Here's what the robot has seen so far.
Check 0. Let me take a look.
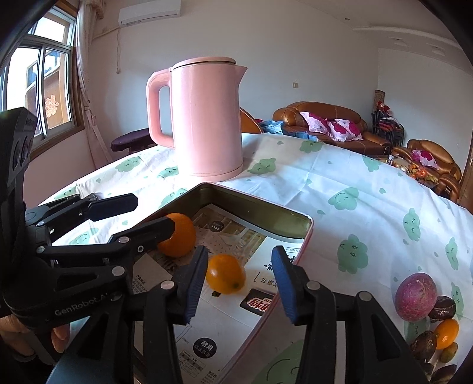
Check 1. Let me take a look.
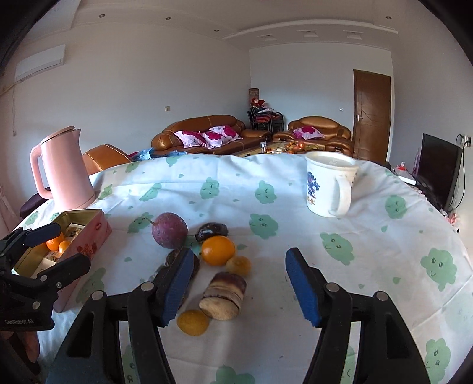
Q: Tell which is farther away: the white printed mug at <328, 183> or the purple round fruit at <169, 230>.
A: white printed mug
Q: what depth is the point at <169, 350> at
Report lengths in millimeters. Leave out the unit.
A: 114
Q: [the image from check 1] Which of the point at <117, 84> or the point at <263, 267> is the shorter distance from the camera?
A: point at <263, 267>
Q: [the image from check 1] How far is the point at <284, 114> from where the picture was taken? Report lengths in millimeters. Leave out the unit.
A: 3891
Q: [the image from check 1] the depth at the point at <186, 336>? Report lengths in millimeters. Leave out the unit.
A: 130
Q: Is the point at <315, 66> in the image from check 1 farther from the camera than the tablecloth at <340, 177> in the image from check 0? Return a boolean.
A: true
